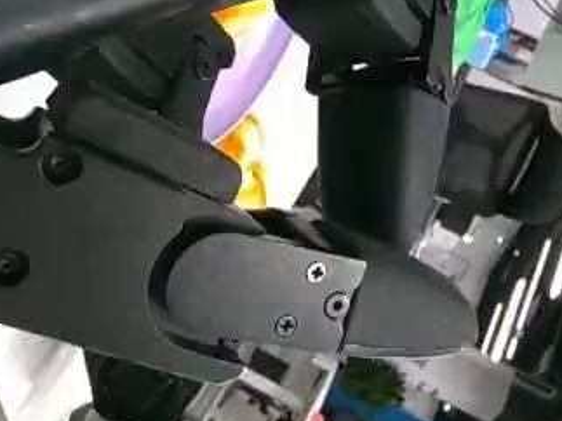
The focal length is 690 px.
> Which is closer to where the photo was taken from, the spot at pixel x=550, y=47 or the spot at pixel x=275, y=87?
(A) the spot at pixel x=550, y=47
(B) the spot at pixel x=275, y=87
(B)
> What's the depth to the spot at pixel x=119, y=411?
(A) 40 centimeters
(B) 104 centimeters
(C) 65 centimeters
(A)
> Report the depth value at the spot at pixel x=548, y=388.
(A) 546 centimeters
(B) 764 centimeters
(A)
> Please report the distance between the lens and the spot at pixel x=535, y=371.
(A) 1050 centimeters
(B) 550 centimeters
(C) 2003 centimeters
(B)
